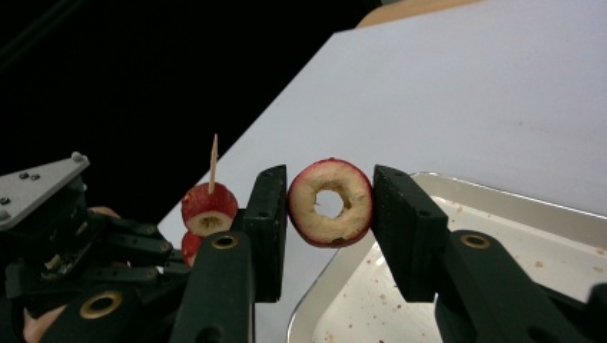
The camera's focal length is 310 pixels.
> How far is it from the spot at pixel (100, 223) over to the spot at pixel (411, 235)?
1) 231 millimetres
2) 387 millimetres
1) 231 millimetres
> Is the spot at pixel (586, 290) less than 300 millimetres out from the lens?
1) Yes
2) No
1) Yes
> the depth at the spot at pixel (47, 297)?
1) 116 millimetres
2) 285 millimetres
3) 74 millimetres
4) 182 millimetres
4) 182 millimetres
> Guess how far the spot at pixel (390, 97) is from the lens.
1) 1293 millimetres
2) 2560 millimetres
3) 330 millimetres
4) 653 millimetres
3) 330 millimetres
> Which of the spot at pixel (411, 235) and the spot at pixel (350, 289) is at the front, depth-wise?
1) the spot at pixel (411, 235)
2) the spot at pixel (350, 289)
1) the spot at pixel (411, 235)
> Where along the depth axis is the spot at pixel (337, 269), counting from the camera?
1) 107 millimetres
2) 211 millimetres
3) 151 millimetres
2) 211 millimetres
